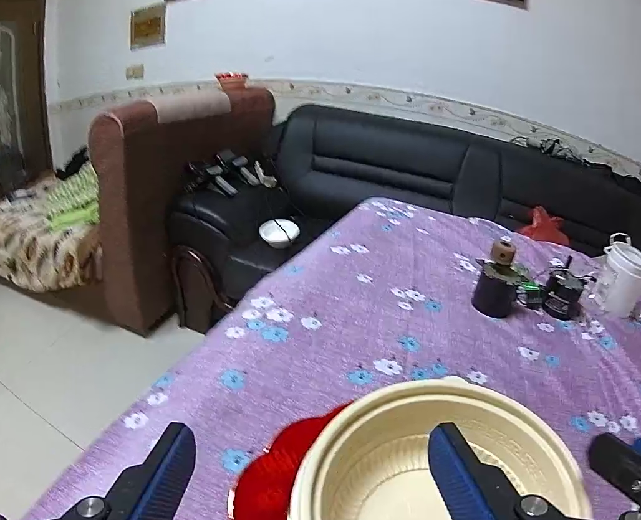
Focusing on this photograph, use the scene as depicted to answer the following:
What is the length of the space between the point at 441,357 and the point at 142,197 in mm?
1185

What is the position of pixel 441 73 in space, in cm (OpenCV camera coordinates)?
(55.6, -89.4, 158.4)

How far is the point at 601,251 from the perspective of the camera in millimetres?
1297

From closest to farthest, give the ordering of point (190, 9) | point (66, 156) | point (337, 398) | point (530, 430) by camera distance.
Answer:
point (530, 430), point (337, 398), point (190, 9), point (66, 156)

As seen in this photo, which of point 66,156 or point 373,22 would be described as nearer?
point 373,22

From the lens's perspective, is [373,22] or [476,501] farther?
[373,22]

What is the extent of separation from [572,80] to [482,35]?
0.452 metres

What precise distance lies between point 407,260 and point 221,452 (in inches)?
16.16

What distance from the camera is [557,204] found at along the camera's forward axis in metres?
1.370

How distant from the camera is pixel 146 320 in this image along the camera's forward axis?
1.452 meters

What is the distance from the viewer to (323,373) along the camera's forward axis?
348 mm

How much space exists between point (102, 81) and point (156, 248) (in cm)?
179.3

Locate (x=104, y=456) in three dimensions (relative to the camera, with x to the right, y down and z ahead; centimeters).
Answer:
(-16.9, 14.5, 23.3)

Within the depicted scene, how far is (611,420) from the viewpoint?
307 millimetres

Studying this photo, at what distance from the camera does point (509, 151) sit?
4.769 feet

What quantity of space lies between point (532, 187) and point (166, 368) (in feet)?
5.358

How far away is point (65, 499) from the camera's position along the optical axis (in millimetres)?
191

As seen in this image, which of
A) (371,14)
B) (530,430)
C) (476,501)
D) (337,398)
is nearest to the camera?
(476,501)

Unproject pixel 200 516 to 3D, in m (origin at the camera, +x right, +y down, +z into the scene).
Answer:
(-0.082, 0.169, 0.206)

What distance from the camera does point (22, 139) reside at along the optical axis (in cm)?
228.8

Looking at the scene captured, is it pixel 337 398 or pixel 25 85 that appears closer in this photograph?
pixel 337 398

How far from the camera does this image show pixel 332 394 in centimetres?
32.8

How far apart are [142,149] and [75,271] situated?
622mm
